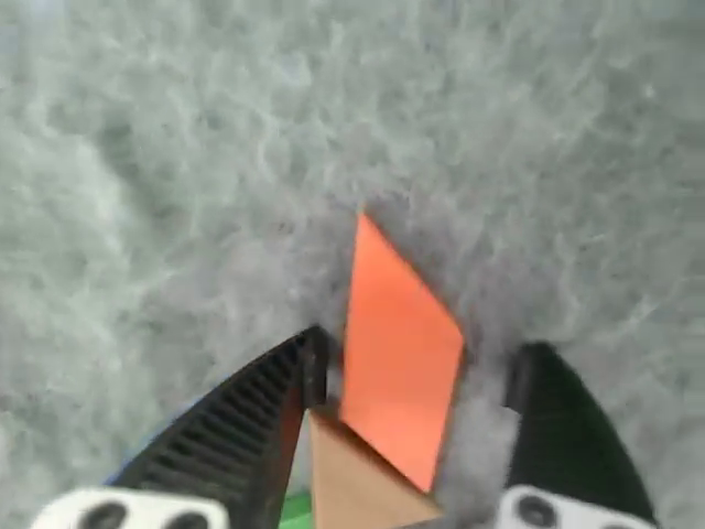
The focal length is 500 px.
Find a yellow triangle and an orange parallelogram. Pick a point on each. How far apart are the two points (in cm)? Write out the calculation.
Yellow triangle: pixel (360, 490), depth ≈ 12.6 cm
Orange parallelogram: pixel (402, 338), depth ≈ 11.0 cm
Offset across the image ≈ 4.2 cm
Depth offset = 12.6 − 11.0 = 1.6 cm
Distance = √(offset across the image² + depth offset²) = √(4.2² + 1.6²) = 4.5 cm
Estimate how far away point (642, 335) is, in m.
0.112
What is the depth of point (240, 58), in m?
0.091
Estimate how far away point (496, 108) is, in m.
0.093
